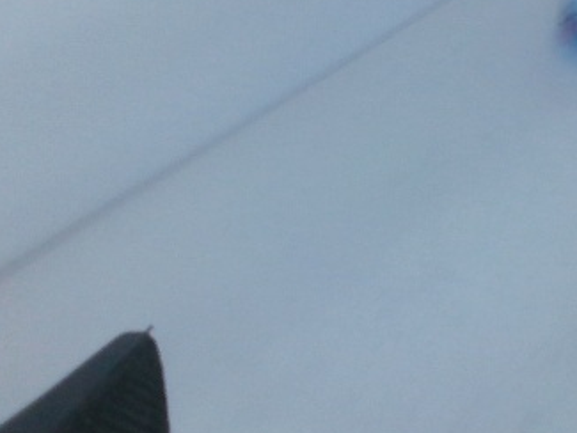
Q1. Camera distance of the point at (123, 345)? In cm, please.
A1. Approximately 11.6 centimeters.

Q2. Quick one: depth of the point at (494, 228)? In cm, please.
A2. 62.8 centimeters or so.

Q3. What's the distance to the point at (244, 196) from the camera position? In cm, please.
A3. 67.5 centimeters.

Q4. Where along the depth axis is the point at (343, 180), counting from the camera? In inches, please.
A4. That's 26.5 inches.

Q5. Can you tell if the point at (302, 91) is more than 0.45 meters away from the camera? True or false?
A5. true

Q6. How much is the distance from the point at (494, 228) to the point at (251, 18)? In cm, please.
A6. Roughly 25.6 centimeters in a straight line.

